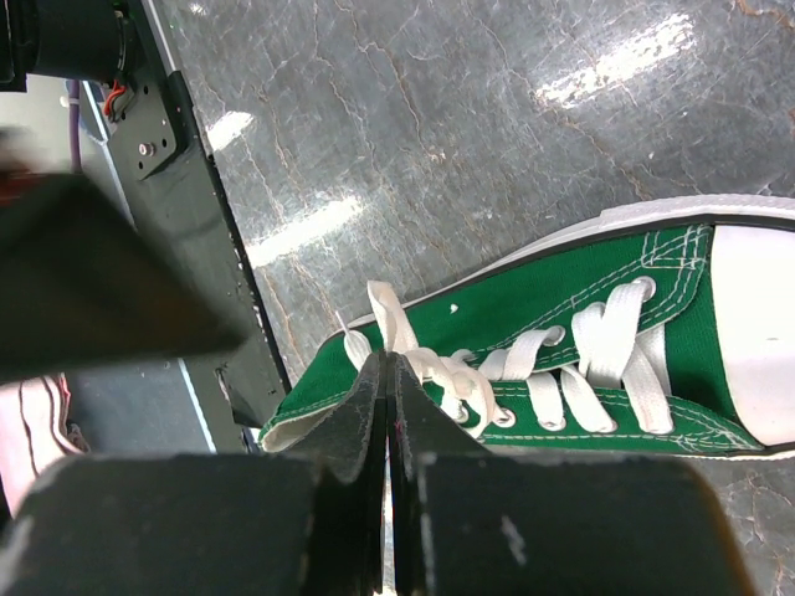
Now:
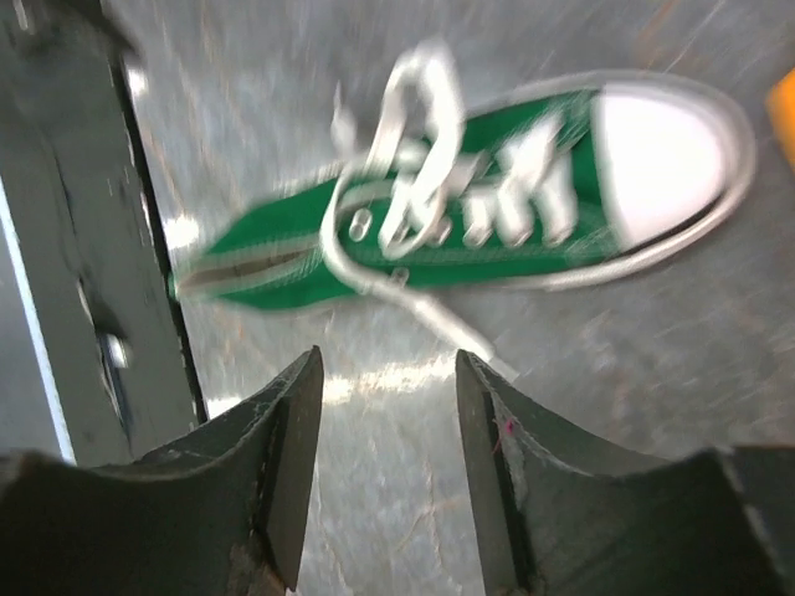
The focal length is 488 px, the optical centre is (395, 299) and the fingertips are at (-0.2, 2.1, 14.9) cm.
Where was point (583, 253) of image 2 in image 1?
[705, 443]
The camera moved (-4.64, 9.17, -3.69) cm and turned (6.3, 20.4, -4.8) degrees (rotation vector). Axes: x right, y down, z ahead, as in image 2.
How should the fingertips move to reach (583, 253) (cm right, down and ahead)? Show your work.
In image 1: (705, 443)
Lens distortion: small
Without the rotation = (705, 443) rotated by (-6.3, -20.4, 4.8) degrees = (493, 496)
Parallax in y = 496 − 253 = 243 px
Pixels from centre = 496 − 299 = 197 px
Depth = (focal length × move down − pixels from centre × move ahead) ÷ parallax = (488 × 9.17 − 197 × (-3.69)) ÷ 243 = (4474.96 − (-726.93)) ÷ 243 = 5201.89 ÷ 243 = 21.4 cm
Right of the camera = (x − centre x) × depth ÷ focal length = (583 − 395) × 21.4 ÷ 488 = 8.2 cm
Down from the camera = (y − centre y) × depth ÷ focal length = (253 − 299) × 21.4 ÷ 488 = -2.0 cm
From the fingertips = (right, down, depth) − fingertips = (8.2, -2.0, 21.4) − (-0.2, 2.1, 14.9) = (8.4, -4.1, 6.5) cm
Between the fingers? no
